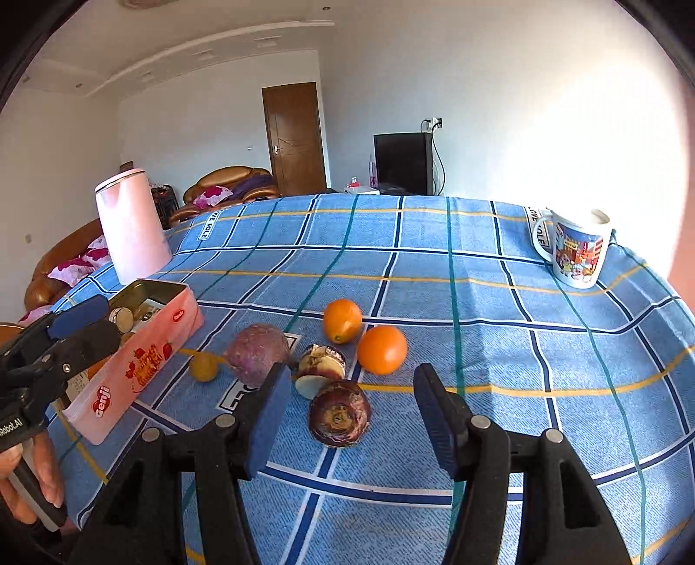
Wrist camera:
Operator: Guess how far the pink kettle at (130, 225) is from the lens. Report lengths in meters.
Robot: 0.362
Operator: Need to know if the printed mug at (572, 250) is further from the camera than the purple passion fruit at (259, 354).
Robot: Yes
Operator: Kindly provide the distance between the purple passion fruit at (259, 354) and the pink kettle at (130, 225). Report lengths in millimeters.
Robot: 438
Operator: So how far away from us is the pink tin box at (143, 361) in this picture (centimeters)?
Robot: 19.1
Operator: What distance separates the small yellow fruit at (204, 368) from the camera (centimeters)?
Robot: 19.1
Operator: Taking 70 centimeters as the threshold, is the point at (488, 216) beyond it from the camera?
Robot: No
